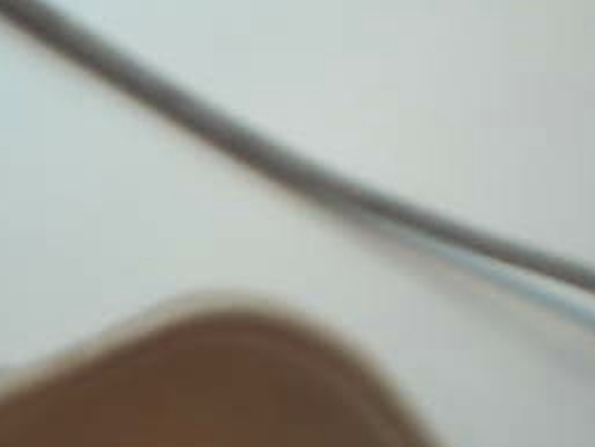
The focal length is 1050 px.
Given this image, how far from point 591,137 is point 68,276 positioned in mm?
218

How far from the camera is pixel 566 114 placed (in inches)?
14.49

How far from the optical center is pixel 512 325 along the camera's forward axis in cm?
29.6

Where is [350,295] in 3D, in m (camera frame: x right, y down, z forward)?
(0.013, 0.018, 0.266)

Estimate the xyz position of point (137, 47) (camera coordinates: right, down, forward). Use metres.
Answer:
(-0.041, -0.045, 0.264)

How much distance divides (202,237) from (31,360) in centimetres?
5.5

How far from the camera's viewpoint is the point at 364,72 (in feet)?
1.03

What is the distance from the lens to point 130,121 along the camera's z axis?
25.1 centimetres

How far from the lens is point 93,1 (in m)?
0.26

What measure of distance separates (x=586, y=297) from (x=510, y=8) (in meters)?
0.12

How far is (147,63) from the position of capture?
0.862ft

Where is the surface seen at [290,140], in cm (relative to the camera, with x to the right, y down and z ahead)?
(-0.2, -2.2, 28.1)

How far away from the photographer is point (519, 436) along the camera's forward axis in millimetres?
276

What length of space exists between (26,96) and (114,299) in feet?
0.17

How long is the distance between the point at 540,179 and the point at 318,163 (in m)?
0.09

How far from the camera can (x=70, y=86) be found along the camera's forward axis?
24.5 cm

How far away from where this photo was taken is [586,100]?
381 millimetres
